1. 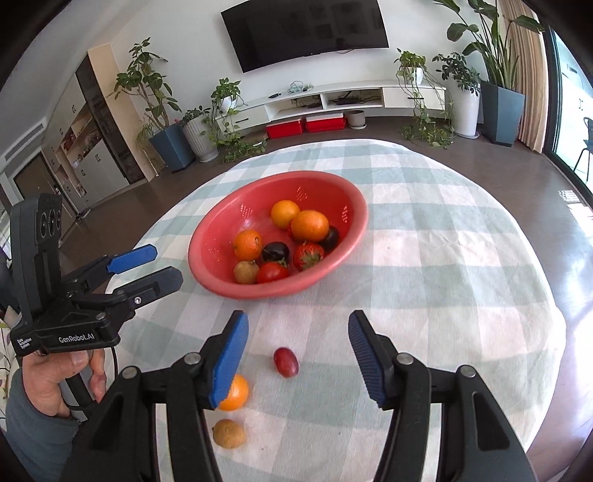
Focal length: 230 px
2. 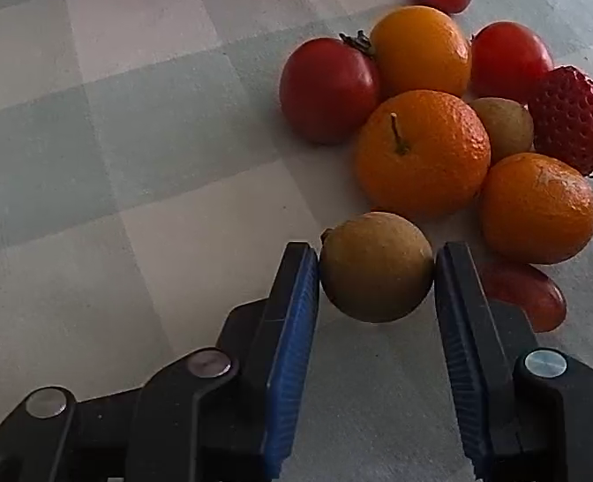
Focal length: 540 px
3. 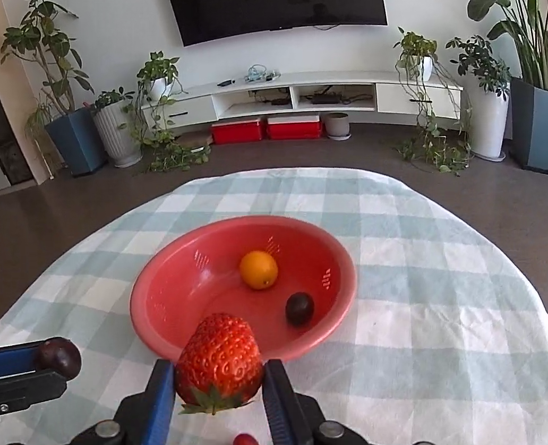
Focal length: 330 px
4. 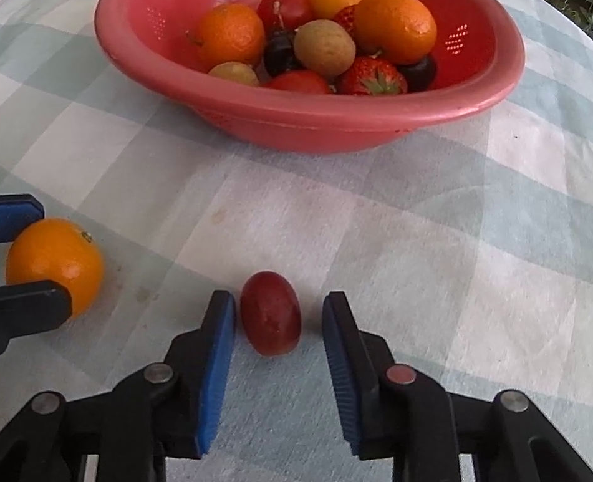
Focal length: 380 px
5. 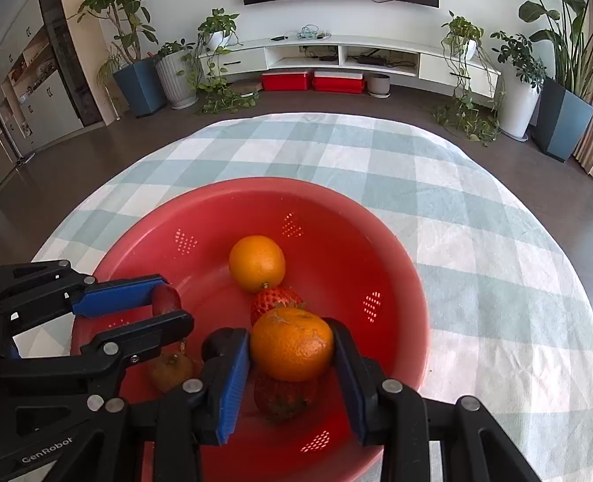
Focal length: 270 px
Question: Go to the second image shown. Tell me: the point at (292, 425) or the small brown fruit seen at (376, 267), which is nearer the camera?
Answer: point at (292, 425)

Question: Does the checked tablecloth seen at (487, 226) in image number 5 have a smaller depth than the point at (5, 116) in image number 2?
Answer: no

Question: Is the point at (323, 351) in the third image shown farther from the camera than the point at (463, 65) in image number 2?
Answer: yes

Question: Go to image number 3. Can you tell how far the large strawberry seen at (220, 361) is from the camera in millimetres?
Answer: 106

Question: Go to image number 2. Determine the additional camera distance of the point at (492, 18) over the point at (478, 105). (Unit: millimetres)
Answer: 51

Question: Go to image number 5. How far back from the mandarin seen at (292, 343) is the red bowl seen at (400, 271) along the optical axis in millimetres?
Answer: 24

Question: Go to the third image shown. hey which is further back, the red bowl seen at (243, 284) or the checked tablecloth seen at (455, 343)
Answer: red bowl

